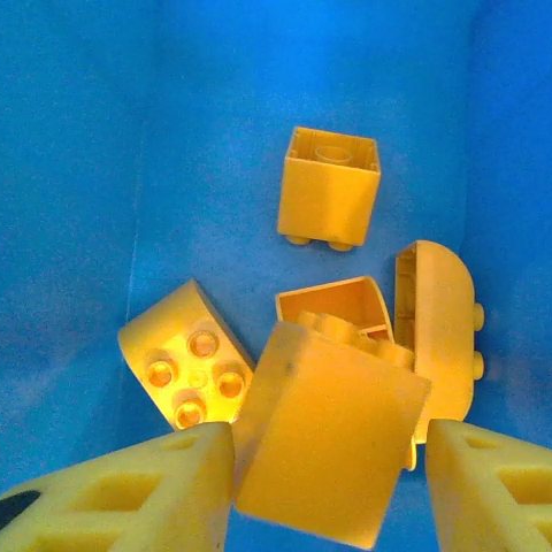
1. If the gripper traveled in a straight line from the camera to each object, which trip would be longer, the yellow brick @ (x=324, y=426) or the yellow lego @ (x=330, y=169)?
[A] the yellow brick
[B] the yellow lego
[B]
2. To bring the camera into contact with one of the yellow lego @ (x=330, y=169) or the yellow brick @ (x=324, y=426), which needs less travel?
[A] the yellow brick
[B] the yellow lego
[A]
